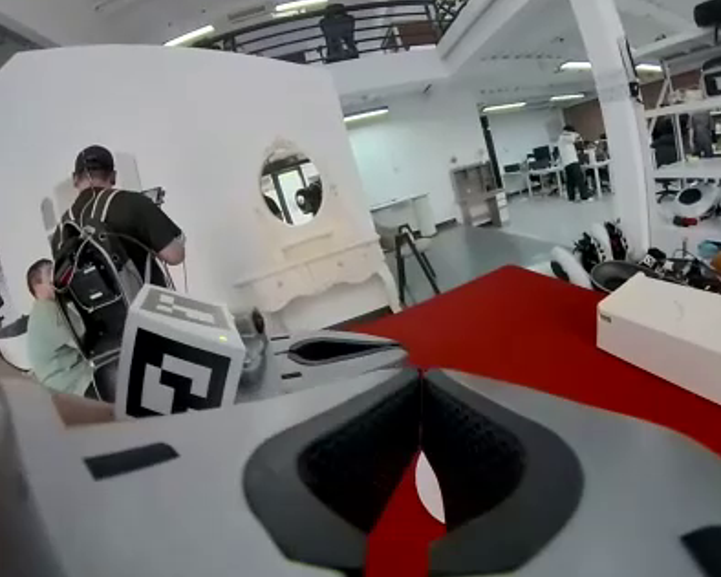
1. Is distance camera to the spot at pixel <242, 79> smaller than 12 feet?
yes
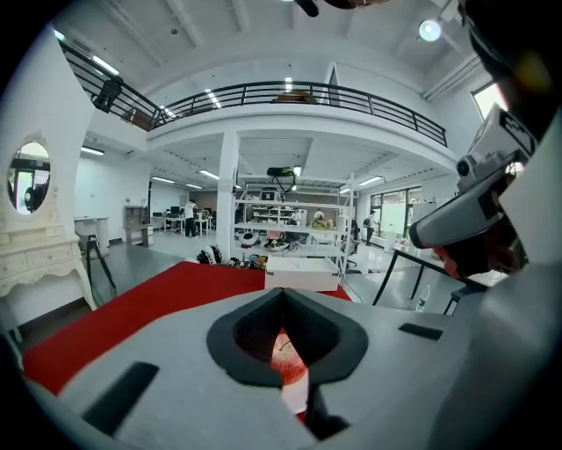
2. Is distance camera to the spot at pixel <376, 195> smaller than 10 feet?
no
